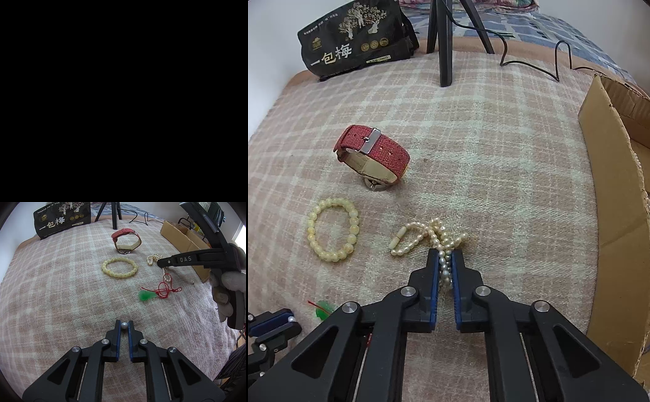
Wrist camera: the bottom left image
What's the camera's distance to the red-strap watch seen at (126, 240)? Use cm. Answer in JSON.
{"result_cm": 21.2}

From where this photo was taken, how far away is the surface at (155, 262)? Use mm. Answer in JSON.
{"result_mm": 183}

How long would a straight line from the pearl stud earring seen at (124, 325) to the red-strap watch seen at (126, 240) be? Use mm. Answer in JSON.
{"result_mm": 209}

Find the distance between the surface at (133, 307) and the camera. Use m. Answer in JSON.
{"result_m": 0.132}

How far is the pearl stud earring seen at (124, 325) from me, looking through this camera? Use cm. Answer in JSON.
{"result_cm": 11.5}

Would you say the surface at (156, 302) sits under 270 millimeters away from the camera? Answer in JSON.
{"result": true}

